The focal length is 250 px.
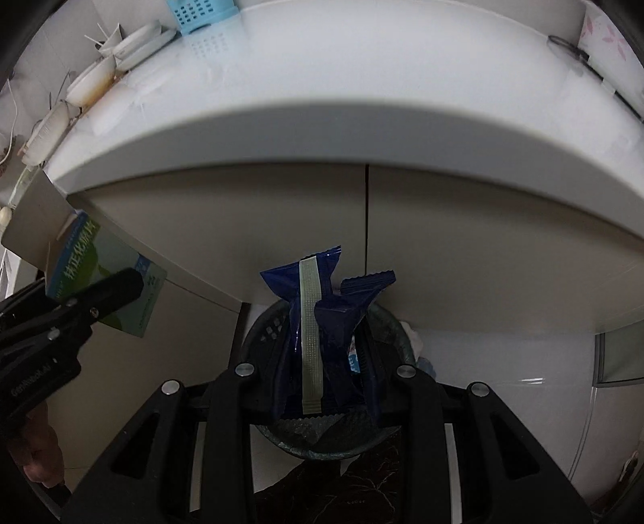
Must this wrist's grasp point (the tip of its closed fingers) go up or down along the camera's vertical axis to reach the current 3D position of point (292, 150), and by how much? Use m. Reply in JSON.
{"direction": "up", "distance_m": 0.094}

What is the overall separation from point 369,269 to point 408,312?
26.2 cm

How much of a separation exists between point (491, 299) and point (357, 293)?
1.137 feet

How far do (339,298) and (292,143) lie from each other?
79mm

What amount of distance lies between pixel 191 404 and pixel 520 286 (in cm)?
36.9

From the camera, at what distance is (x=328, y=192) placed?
183mm

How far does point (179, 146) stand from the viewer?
121mm

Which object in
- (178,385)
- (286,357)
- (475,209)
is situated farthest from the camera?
(475,209)

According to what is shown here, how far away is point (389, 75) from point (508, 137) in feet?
0.205

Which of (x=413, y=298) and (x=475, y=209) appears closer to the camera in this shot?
(x=475, y=209)

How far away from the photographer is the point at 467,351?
0.762m

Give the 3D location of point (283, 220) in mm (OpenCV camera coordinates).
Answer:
(-43, -41, 235)

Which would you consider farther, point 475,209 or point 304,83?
point 475,209

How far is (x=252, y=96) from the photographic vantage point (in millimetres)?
97

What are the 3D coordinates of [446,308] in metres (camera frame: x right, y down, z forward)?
(0.229, 0.090, 0.436)

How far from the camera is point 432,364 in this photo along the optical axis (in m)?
0.763

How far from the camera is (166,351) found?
48.5cm

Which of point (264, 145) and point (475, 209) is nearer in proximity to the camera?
point (264, 145)

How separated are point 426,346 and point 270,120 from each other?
0.866m

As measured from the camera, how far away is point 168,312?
0.497 m

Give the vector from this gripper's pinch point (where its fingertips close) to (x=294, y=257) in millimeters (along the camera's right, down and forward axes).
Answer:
(-46, -43, 196)

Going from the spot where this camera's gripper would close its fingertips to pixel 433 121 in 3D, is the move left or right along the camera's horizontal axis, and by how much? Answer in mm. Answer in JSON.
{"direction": "right", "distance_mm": 43}

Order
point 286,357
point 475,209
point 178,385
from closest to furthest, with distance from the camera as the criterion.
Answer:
1. point 178,385
2. point 286,357
3. point 475,209

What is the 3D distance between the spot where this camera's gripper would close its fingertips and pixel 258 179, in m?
0.125

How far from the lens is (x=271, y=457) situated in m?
0.715

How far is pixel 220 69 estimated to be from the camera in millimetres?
126

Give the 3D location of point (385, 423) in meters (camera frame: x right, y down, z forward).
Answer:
(0.017, 0.049, 0.062)
